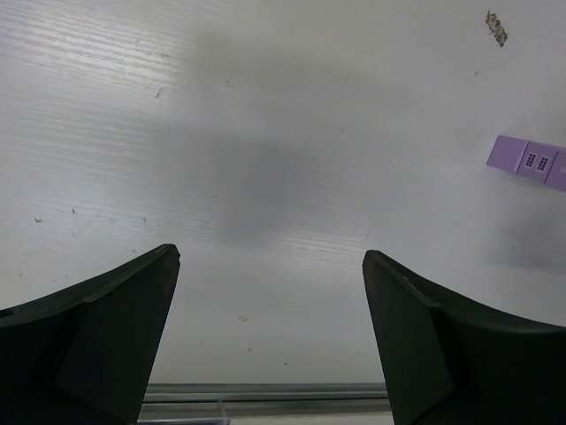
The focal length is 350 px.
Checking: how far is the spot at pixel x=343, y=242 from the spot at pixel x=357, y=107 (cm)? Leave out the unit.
12.2
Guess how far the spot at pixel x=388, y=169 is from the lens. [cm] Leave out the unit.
31.1
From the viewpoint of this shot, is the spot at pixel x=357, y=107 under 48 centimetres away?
yep
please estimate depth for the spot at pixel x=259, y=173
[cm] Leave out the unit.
28.4
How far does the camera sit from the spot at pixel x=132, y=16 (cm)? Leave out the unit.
22.5
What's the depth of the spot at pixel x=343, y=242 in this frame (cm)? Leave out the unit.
32.8
